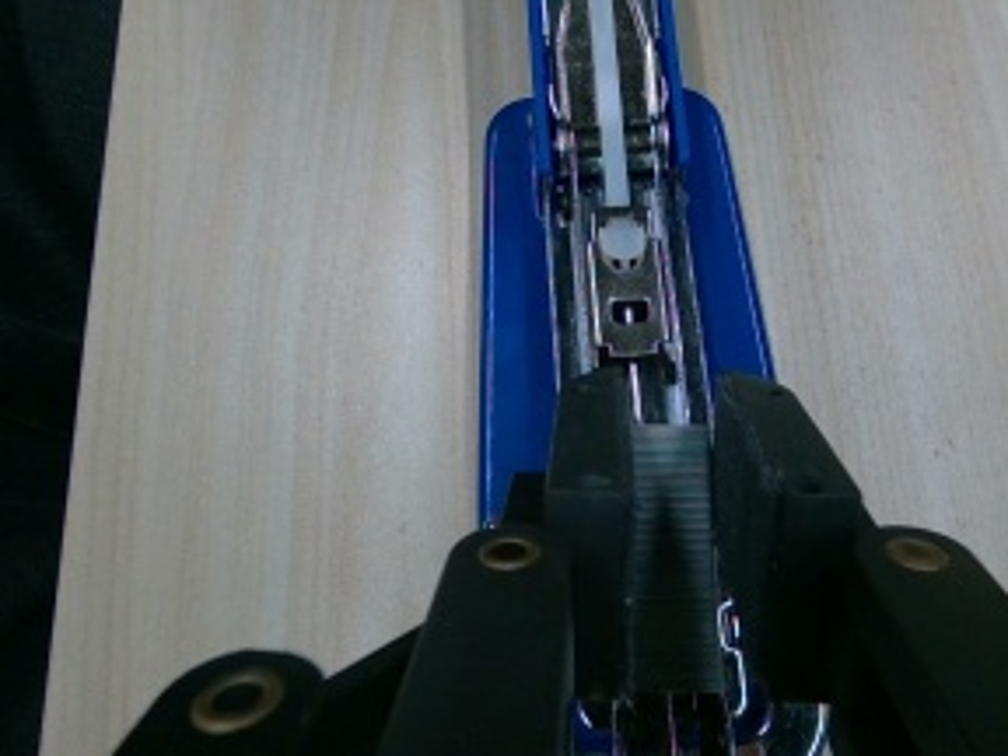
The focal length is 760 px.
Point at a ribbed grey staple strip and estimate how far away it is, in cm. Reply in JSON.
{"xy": [670, 470], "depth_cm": 9.6}
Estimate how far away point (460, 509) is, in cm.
14.3
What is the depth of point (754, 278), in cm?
14.6
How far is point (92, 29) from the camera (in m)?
0.194
